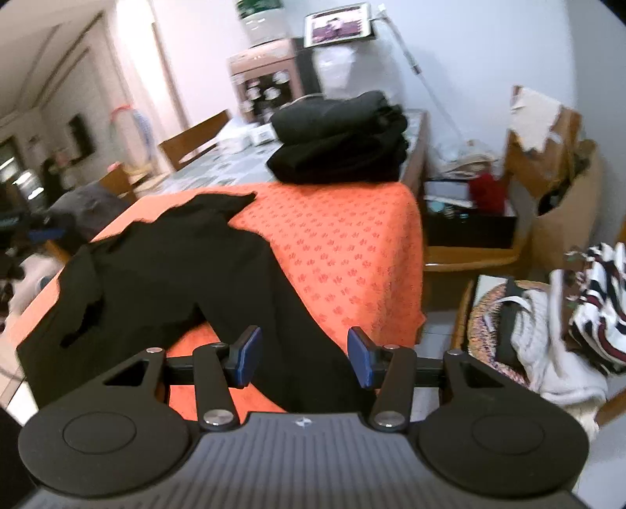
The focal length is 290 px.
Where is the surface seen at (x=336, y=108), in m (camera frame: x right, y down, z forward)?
(0.056, -0.269, 0.469)

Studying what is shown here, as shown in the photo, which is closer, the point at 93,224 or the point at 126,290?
the point at 126,290

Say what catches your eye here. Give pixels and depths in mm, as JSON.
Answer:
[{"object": "sleeve", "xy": [297, 337], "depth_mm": 271}]

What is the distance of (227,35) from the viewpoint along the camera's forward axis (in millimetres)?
1038

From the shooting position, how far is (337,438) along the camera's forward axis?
47 millimetres

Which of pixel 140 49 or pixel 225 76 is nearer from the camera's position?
pixel 225 76

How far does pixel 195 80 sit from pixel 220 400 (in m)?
1.641

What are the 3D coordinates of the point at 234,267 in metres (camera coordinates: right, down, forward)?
(-0.095, 0.011, 0.386)

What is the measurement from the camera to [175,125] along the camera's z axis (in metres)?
2.808

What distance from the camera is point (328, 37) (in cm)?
67.8

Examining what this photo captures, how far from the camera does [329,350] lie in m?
0.255

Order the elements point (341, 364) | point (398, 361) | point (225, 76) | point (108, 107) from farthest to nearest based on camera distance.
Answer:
point (108, 107) → point (225, 76) → point (341, 364) → point (398, 361)

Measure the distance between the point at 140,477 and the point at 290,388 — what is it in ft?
0.711

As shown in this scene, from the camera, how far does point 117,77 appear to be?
7.596 ft

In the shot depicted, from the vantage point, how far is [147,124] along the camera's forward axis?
104.03 inches

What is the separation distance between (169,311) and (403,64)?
113.2 centimetres

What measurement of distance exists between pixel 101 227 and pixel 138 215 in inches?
10.03

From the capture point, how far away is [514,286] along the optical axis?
0.568 m
